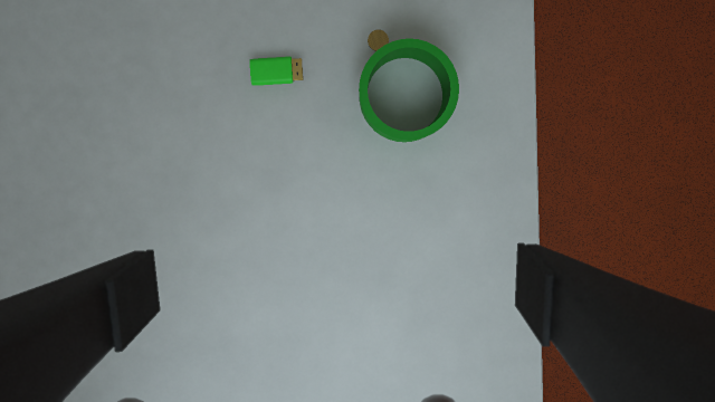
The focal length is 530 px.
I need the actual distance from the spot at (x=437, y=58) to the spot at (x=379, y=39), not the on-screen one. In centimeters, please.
7
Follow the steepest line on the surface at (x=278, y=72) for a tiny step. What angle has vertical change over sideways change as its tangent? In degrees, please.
0
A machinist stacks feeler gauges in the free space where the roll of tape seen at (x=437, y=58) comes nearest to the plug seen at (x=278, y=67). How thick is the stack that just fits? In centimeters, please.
6
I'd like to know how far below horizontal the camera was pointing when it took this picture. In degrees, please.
86
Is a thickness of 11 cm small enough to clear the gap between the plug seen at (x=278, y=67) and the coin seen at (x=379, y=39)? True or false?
False.
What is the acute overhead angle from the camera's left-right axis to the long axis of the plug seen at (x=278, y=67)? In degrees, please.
3
